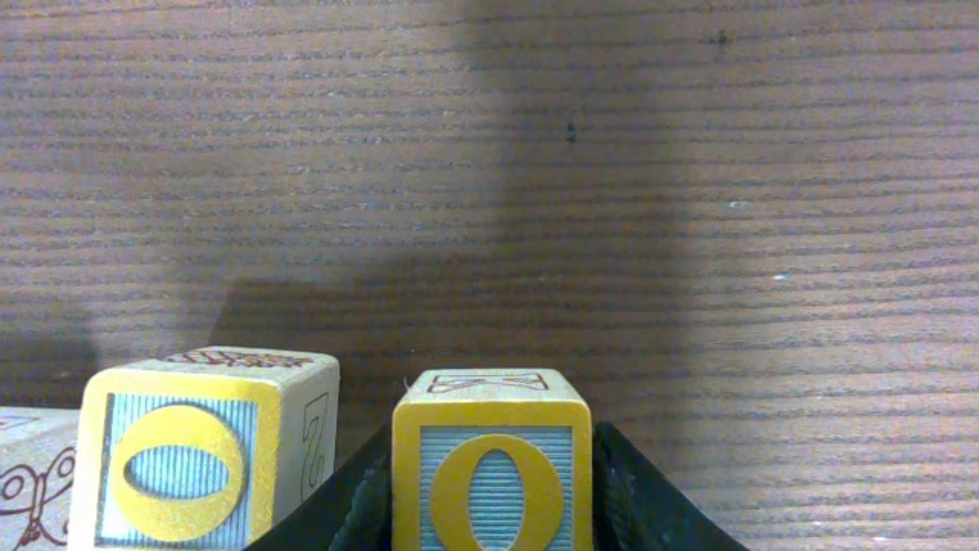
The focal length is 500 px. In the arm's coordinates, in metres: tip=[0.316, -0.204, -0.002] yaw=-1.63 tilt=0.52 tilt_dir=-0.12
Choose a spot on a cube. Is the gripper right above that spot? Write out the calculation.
Cube: at (491, 426)
Spot straight below the gripper: (488, 452)
Offset right in the picture ≈ -0.001 m
Offset up in the picture ≈ 0.010 m
Picture right, in the arm's axes = (cos(yaw), sin(yaw)) = (cos(-1.63), sin(-1.63)) = (-0.059, -0.998)
Picture up, in the arm's axes = (-sin(yaw), cos(yaw)) = (0.998, -0.059)
Move = offset right × picture right + offset up × picture up = -0.001 × (-0.059, -0.998) + 0.010 × (0.998, -0.059) = (0.010, 0.000) m
New position = tip + move = (0.316, -0.204) + (0.010, 0.000) = (0.326, -0.204) m
Distance to move = √(0.010² + 0.000²) = 0.010 m
Lined up (within 0.02 m)? 0.010 < 0.02, so yes
